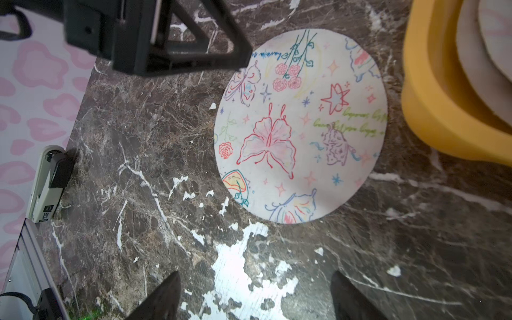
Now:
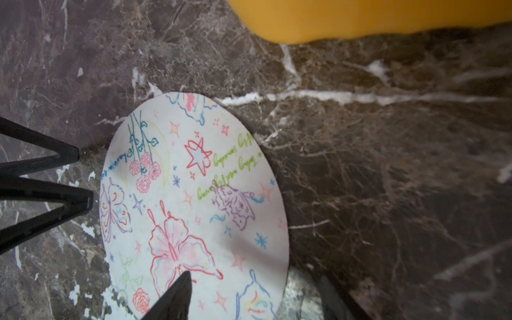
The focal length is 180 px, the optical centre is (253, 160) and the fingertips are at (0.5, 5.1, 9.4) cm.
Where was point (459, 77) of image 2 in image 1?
out of view
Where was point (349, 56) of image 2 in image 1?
[502, 173]
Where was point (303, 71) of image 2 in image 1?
[451, 171]
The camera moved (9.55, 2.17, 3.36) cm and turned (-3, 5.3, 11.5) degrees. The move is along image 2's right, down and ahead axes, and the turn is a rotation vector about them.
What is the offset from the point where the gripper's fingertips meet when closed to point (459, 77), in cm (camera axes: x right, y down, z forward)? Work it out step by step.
Match in image 1: out of view, so can't triangulate
Depth by eye ~ 7.9 cm
Right of the camera ~ 9.1 cm
Down from the camera ~ -3.4 cm
Offset = (right, down, depth) - fingertips = (9.1, -3.4, 7.9) - (0.5, 5.1, 9.4) = (8.6, -8.5, -1.5) cm
Between the fingers? no
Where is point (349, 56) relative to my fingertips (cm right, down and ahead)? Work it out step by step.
Match in image 1: (502, 173)
Lens distortion: small
With the camera's turn undone = (502, 173) rotated by (3, -5.3, -11.5) degrees = (457, 120)
Disparity in x = 457 - 349 = 108 px
Pixels from centre = 457 - 253 = 204 px
Depth = (focal length * move right - pixels from centre * move ahead) / disparity = (180 * 9.55 - 204 * 3.36) / 108 = (1719 - 685.44) / 108 = 1033.56 / 108 = 9.6 cm
Right of the camera ~ 5.2 cm
Down from the camera ~ -5.2 cm
Offset = (right, down, depth) - fingertips = (5.2, -5.2, 9.6) - (0.5, 5.1, 9.4) = (4.7, -10.3, 0.2) cm
Between the fingers? no
